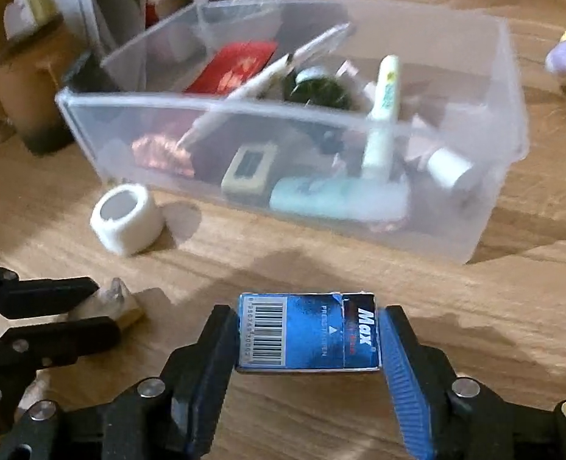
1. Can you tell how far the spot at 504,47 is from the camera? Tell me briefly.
About 6.6 in from the camera.
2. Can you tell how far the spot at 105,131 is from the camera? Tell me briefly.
About 8.2 in from the camera.
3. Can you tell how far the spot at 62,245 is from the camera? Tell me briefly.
About 8.8 in from the camera.
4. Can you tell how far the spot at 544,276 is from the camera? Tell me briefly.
About 6.0 in from the camera.
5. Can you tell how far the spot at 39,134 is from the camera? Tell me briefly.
About 11.5 in from the camera.
